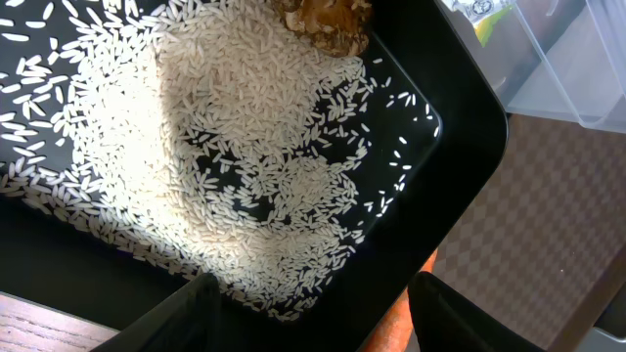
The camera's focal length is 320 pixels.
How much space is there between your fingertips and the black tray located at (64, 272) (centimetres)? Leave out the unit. 10.0
